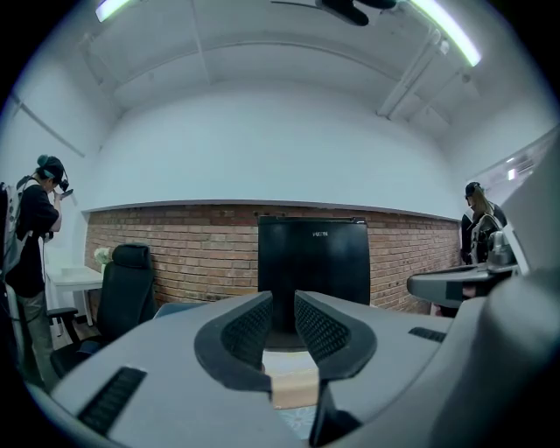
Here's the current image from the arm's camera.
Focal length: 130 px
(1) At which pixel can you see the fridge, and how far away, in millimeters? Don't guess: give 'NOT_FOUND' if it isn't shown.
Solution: column 312, row 262, 428 mm
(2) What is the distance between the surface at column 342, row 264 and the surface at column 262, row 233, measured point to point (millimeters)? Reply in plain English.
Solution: Between the surface at column 342, row 264 and the surface at column 262, row 233, the distance is 303 mm.
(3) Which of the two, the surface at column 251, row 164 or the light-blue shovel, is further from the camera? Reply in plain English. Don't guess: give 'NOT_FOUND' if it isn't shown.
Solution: NOT_FOUND
